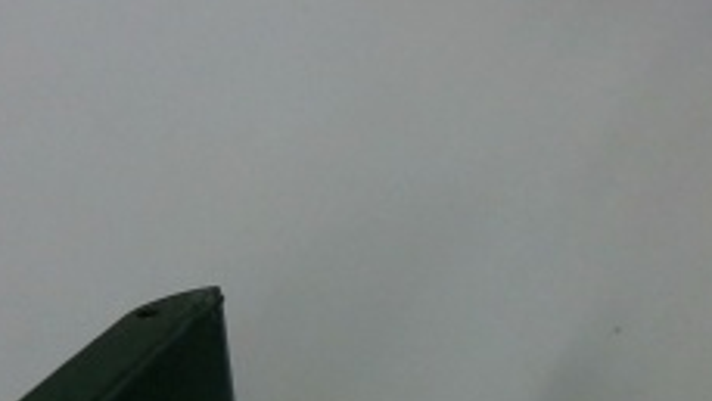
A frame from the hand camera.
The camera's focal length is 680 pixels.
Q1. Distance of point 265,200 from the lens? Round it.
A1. Roughly 9 in

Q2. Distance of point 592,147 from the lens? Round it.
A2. Roughly 8 in

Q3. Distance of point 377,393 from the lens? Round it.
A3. Roughly 7 in

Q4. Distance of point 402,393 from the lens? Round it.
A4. Roughly 7 in

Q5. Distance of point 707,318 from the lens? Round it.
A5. Roughly 7 in

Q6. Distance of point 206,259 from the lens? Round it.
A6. Roughly 8 in

